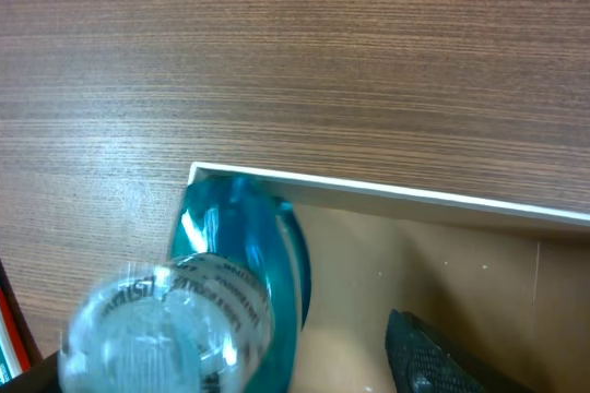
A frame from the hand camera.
Robot, how far up or down in your own frame do you need to shift to line up with the teal laminate toothpaste tube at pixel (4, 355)?
A: down: 120 millimeters
B: up: 120 millimeters
A
How far in the gripper's pointing direction does the teal laminate toothpaste tube lie beyond the fingertips?
A: 92 millimeters
B: 21 millimeters
C: 44 millimeters
A
what's the side-to-side gap from the fingers to the teal laminate toothpaste tube
A: right: 175 millimeters
B: left: 175 millimeters
B
